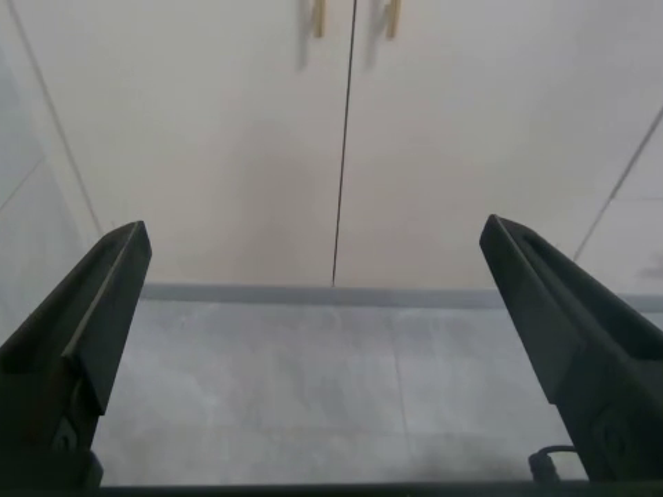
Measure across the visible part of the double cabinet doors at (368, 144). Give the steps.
True size: about 83.1 cm
Endpoints: (68, 144), (638, 144)
Size in the image = 638 - 68 = 570 px
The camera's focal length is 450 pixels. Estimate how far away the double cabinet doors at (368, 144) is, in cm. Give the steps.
Distance = focal length * true size / size in the image = 450 * 83.1 / 570 = 65.6 cm
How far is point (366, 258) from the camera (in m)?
0.827
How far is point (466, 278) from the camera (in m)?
0.857
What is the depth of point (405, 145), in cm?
65.2
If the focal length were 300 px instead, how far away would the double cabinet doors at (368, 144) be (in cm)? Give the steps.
Distance = focal length * true size / size in the image = 300 * 83.1 / 570 = 43.7 cm
